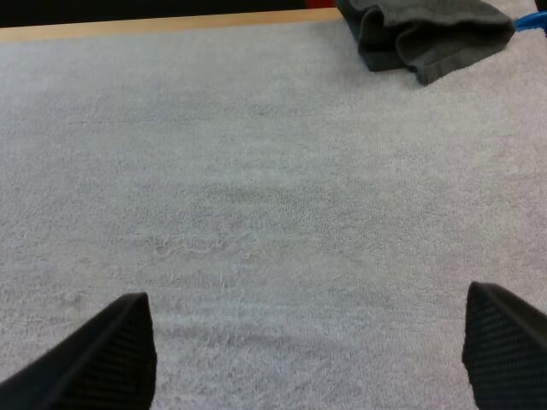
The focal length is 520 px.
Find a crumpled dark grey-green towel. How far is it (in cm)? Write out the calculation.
Pixel: (427, 34)
Endpoints: (357, 42), (507, 42)
Span in pixels = 507 - 357 = 150 px
Actual span ≈ 16.2 cm
Depth = focal length · actual span / span in pixels = 520 · 16.2 / 150 = 56.2 cm
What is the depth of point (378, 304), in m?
0.371
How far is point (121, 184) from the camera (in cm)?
50.2
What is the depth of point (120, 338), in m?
0.095
